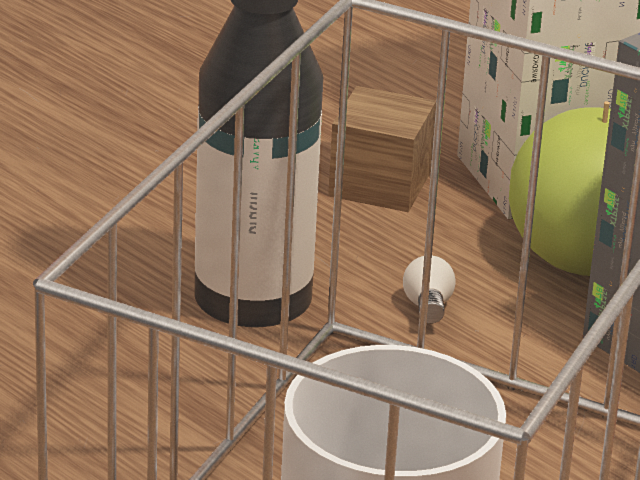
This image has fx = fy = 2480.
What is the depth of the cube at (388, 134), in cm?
127.3
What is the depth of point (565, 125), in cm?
117.2
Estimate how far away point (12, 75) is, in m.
1.344
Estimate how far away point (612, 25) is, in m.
1.199
